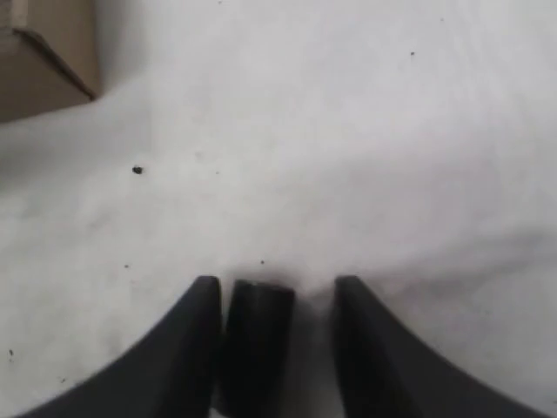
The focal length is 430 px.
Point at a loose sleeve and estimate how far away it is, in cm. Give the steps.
Position in the image: (255, 336)
Opposite edges: (221, 345), (285, 357)
Size in pixels = sqrt((285 - 221)^2 + (357 - 345)^2) = 65 px
Actual size ≈ 1.8 cm
Distance from the camera = focal length * actual size / size in pixels = 430 * 1.8 / 65 = 11.9 cm
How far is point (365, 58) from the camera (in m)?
0.146
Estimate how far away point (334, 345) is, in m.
0.117
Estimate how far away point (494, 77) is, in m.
0.137
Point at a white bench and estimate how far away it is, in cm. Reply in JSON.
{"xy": [349, 131], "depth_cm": 14.0}
